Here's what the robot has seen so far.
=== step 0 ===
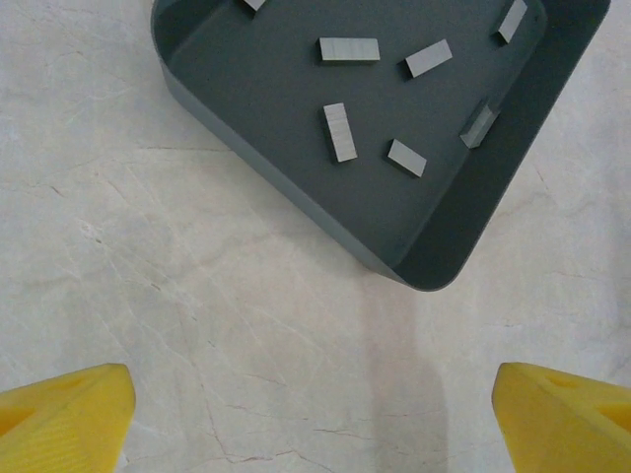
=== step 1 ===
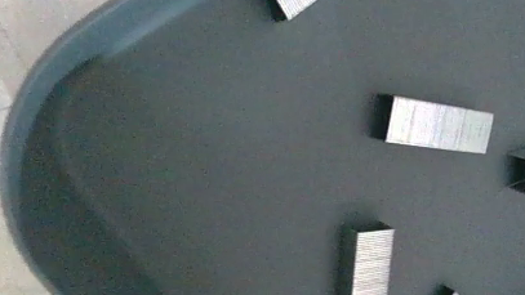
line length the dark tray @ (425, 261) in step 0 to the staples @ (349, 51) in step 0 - 13 centimetres.
